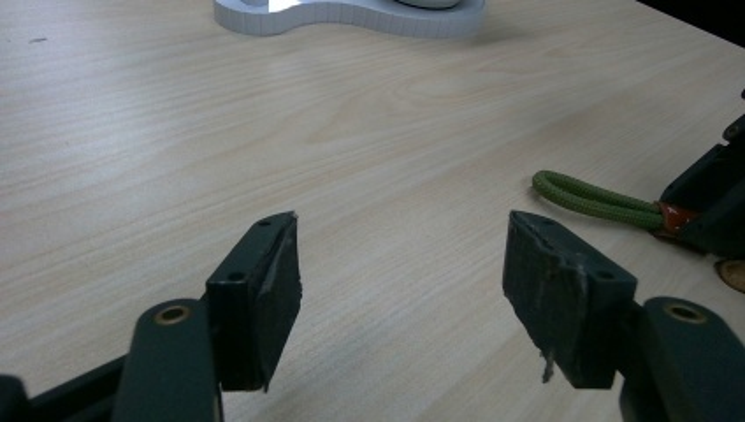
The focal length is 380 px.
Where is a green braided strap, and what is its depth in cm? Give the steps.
Location: (573, 194)
Edges: (534, 181), (661, 222)
Apparent span = sqrt((661 - 534)**2 + (222 - 181)**2) = 133 px
True span ~ 6.7 cm
Distance from the camera = focal length * true span / apparent span = 380 * 6.7 / 133 = 19.1 cm
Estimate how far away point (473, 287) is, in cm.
15.6
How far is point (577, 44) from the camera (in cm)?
35.5
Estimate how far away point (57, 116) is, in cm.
18.4
